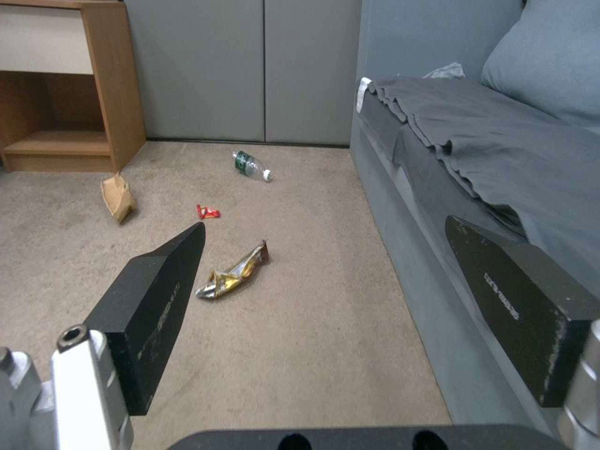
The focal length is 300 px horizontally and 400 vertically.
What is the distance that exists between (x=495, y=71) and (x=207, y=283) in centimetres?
82.0

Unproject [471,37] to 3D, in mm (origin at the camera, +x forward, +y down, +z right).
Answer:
(987, -459, 555)

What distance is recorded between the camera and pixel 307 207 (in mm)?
1043

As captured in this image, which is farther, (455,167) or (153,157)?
(153,157)

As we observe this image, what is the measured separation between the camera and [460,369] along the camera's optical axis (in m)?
0.515

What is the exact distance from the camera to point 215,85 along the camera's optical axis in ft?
4.171

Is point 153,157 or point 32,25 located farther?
point 153,157

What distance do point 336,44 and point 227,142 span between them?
590 millimetres

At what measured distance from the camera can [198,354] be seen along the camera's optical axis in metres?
0.606

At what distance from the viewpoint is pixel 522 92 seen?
0.676m

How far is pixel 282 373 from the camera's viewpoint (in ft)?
1.928

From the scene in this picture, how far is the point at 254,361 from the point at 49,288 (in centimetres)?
51.5

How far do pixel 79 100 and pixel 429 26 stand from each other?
141.5 cm

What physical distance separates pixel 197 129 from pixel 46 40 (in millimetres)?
564

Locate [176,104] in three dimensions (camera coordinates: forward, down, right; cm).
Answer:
(130.8, -39.2, -53.9)

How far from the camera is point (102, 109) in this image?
103.0cm

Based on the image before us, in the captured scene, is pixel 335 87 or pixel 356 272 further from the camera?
pixel 335 87

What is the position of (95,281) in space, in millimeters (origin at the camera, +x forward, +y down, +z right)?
(730, 102, -497)

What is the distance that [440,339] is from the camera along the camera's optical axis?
0.578 metres

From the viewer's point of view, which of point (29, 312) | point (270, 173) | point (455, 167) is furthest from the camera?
point (270, 173)

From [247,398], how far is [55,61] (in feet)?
3.106

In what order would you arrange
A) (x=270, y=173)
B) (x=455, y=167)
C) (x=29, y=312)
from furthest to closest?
(x=270, y=173) → (x=29, y=312) → (x=455, y=167)

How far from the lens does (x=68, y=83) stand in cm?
127.6
